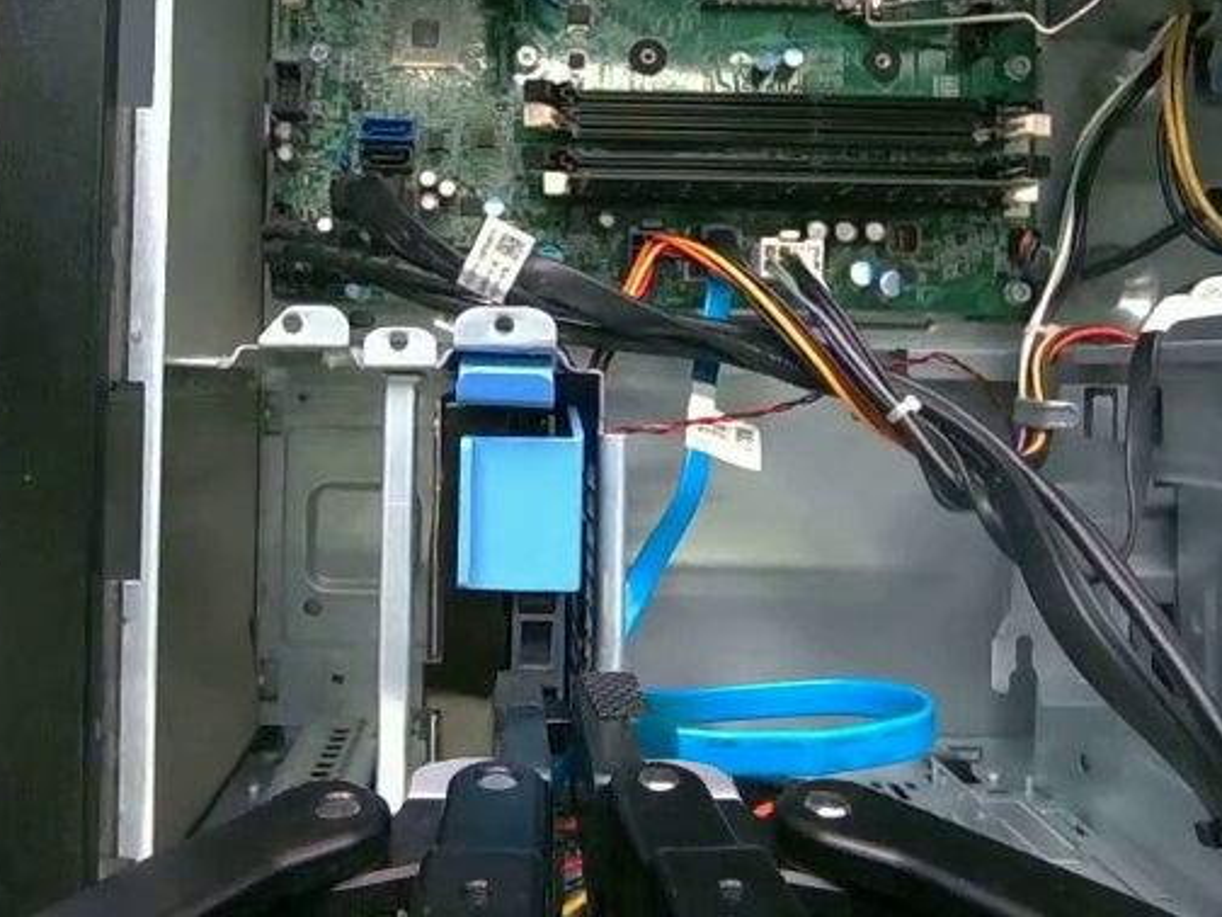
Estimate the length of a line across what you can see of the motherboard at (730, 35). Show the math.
Physical size ≈ 24.1 cm
Endpoints: (275, 35), (1034, 35)
Size in pixels = 1034 - 275 = 759 px
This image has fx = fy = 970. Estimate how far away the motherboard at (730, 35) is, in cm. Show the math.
Depth = focal length · physical size / size in pixels = 970 · 24.1 / 759 = 30.8 cm
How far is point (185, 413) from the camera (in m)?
0.237
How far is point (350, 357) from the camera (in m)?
0.170
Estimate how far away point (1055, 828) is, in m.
0.274
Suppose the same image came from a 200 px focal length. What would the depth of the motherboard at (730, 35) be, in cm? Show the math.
Depth = focal length · physical size / size in pixels = 200 · 24.1 / 759 = 6.4 cm
